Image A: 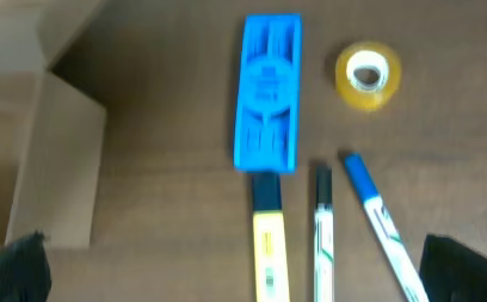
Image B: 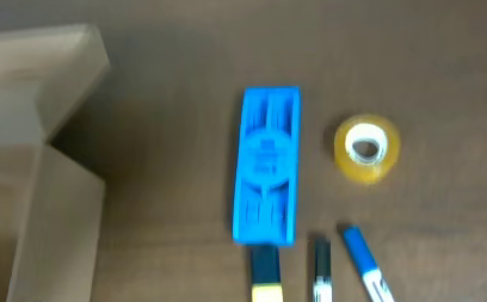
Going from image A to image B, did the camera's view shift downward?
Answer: no
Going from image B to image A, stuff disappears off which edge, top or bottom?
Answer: top
